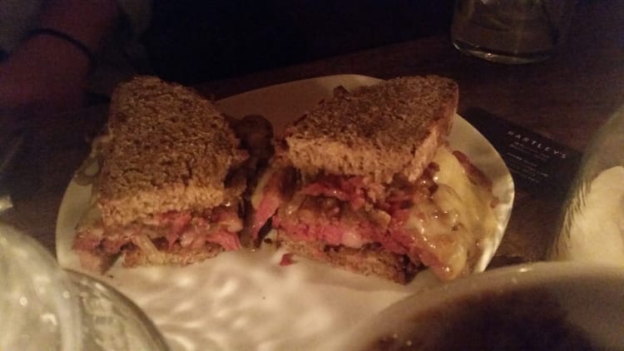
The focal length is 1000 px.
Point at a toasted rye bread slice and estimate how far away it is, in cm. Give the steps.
Position in the image: (376, 129)
Edges: (286, 154), (456, 106)
Span in pixels = √((456 − 286)² + (154 − 106)²) = 177 px
Physical span ≈ 9.6 cm
Depth = focal length × physical span ÷ span in pixels = 1000 × 9.6 ÷ 177 = 54.2 cm
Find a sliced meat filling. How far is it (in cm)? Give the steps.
Position in the image: (394, 214)
Edges: (260, 207), (492, 217)
Span in pixels = √((492 − 260)² + (217 − 207)²) = 232 px
Physical span ≈ 12.3 cm
Depth = focal length × physical span ÷ span in pixels = 1000 × 12.3 ÷ 232 = 53.0 cm
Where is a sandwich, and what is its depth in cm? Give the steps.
Position in the image: (377, 184)
Edges: (260, 177), (492, 192)
Span in pixels = √((492 − 260)² + (192 − 177)²) = 232 px
Physical span ≈ 12.4 cm
Depth = focal length × physical span ÷ span in pixels = 1000 × 12.4 ÷ 232 = 53.4 cm
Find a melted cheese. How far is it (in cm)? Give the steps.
Position in the image: (453, 219)
Edges: (449, 150), (449, 279)
Span in pixels = 279 − 150 = 129 px
Physical span ≈ 6.7 cm
Depth = focal length × physical span ÷ span in pixels = 1000 × 6.7 ÷ 129 = 51.9 cm
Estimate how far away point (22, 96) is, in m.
0.70
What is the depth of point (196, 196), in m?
0.54
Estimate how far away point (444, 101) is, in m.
0.56
